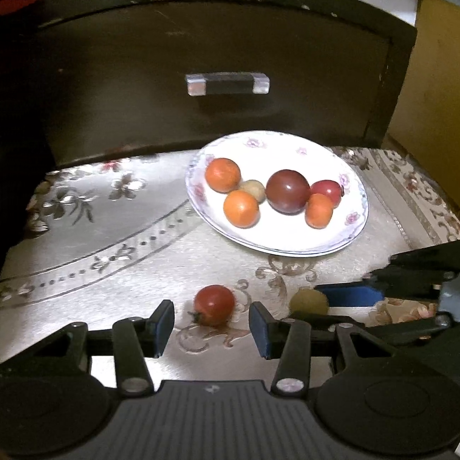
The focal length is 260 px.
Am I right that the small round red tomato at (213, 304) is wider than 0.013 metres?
yep
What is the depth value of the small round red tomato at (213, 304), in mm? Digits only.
176
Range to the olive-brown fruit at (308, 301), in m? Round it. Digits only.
0.17
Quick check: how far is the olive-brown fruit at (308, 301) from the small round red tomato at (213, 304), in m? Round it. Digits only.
0.06
